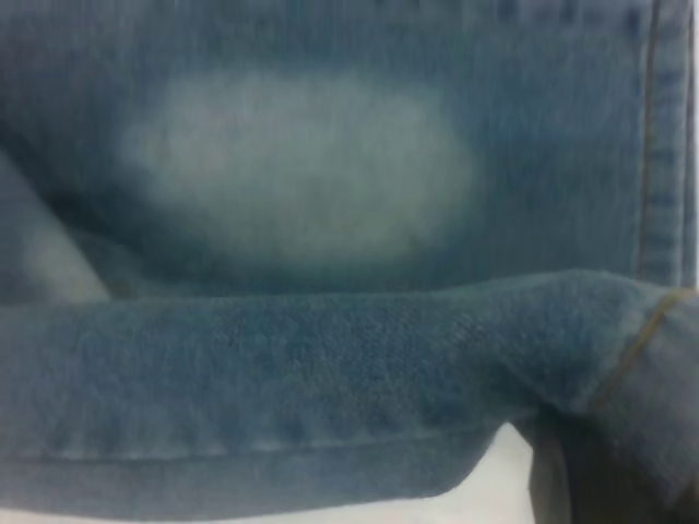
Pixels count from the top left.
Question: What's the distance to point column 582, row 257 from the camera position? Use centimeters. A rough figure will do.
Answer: 30 cm

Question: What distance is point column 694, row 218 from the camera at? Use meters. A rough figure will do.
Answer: 0.30 m

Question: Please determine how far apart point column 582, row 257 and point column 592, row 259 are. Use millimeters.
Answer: 4 mm

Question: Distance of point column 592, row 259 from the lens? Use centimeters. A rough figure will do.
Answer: 30 cm

